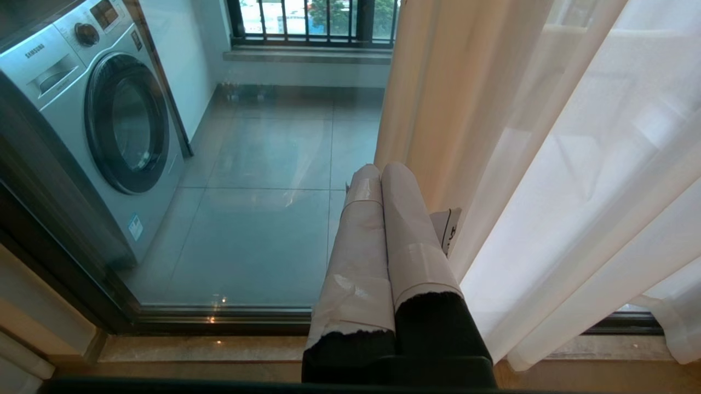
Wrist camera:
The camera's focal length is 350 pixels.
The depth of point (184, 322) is 36.4 inches.
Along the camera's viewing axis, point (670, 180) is 19.7 inches out.
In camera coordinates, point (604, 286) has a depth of 27.0 inches.
